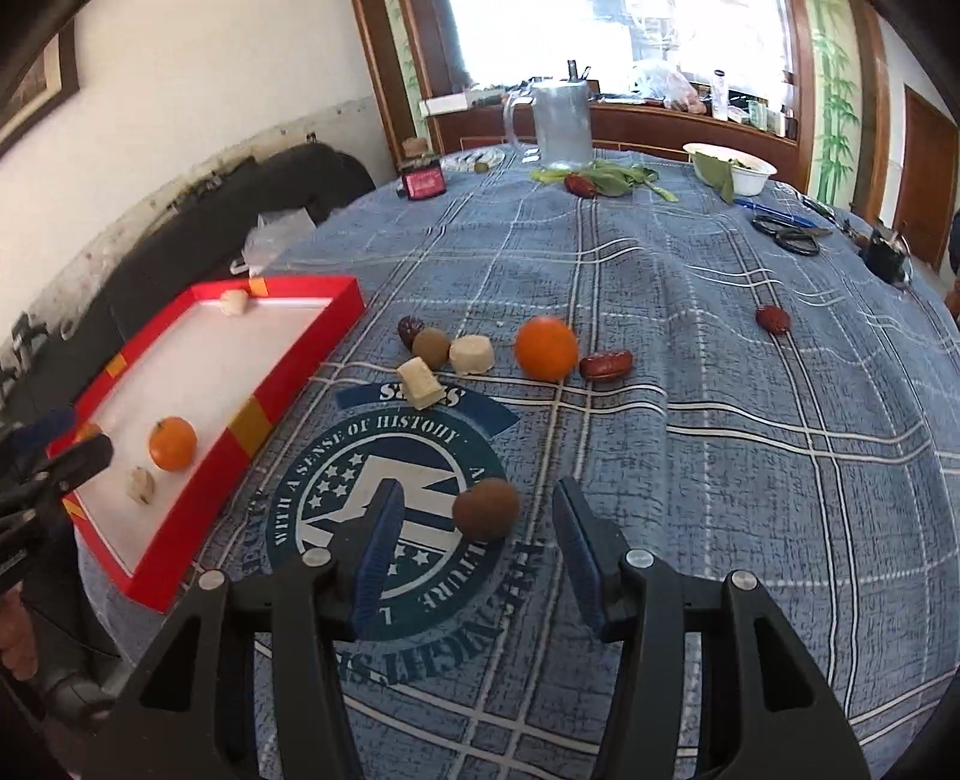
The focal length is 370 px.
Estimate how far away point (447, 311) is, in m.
0.245
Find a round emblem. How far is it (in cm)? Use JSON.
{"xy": [431, 450], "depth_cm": 17.1}
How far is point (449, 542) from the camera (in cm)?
13.9
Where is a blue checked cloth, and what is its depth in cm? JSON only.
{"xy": [711, 464], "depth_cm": 13.9}
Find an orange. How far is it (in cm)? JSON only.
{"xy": [545, 348], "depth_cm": 17.5}
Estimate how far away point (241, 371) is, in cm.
23.4
